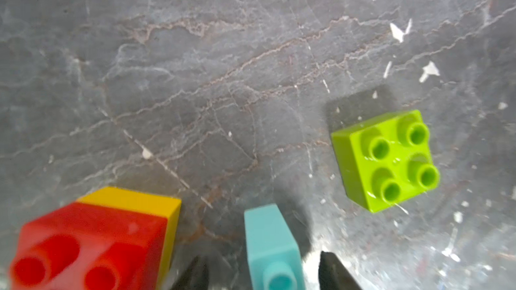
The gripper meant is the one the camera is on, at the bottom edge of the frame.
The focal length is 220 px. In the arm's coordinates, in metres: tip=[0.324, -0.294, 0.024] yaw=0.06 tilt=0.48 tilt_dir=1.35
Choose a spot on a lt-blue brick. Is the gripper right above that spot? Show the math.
Lt-blue brick: at (270, 228)
Where the gripper would land: (264, 269)
Gap right in the picture ≈ 0.000 m
Gap up in the picture ≈ 0.022 m
Picture right, in the arm's axes = (cos(yaw), sin(yaw)) = (cos(0.06), sin(0.06)) = (0.998, 0.060)
Picture up, in the arm's axes = (-sin(yaw), cos(yaw)) = (-0.060, 0.998)
Move = gap right · picture right + gap up · picture up = 0.000 · (0.998, 0.060) + 0.022 · (-0.060, 0.998) = (-0.001, 0.022) m
New position = tip + move = (0.324, -0.294) + (-0.001, 0.022) = (0.323, -0.272) m
Distance to move = √((-0.001)² + 0.022²) = 0.022 m
Lined up (within 0.02 m)? 0.022 ≥ 0.02, so no
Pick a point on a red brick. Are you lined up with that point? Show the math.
Red brick: at (83, 274)
Where the gripper would land: (264, 269)
Gap right in the picture ≈ -0.050 m
Gap up in the picture ≈ 0.021 m, ignoring height (the point only appears below the landing spot because of the viewpoint)
Picture right, in the arm's axes = (cos(yaw), sin(yaw)) = (cos(0.06), sin(0.06)) = (0.998, 0.060)
Picture up, in the arm's axes = (-sin(yaw), cos(yaw)) = (-0.060, 0.998)
Move = gap right · picture right + gap up · picture up = -0.050 · (0.998, 0.060) + 0.021 · (-0.060, 0.998) = (-0.051, 0.018) m
New position = tip + move = (0.324, -0.294) + (-0.051, 0.018) = (0.273, -0.276) m
Distance to move = √((-0.051)² + 0.018²) = 0.054 m
Lined up (within 0.02 m)? 0.054 ≥ 0.02, so no
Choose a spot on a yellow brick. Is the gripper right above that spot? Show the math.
Yellow brick: at (139, 199)
Where the gripper would land: (264, 269)
Gap right in the picture ≈ -0.050 m
Gap up in the picture ≈ 0.030 m
Picture right, in the arm's axes = (cos(yaw), sin(yaw)) = (cos(0.06), sin(0.06)) = (0.998, 0.060)
Picture up, in the arm's axes = (-sin(yaw), cos(yaw)) = (-0.060, 0.998)
Move = gap right · picture right + gap up · picture up = -0.050 · (0.998, 0.060) + 0.030 · (-0.060, 0.998) = (-0.052, 0.027) m
New position = tip + move = (0.324, -0.294) + (-0.052, 0.027) = (0.272, -0.267) m
Distance to move = √((-0.052)² + 0.027²) = 0.059 m
Lined up (within 0.02 m)? 0.059 ≥ 0.02, so no
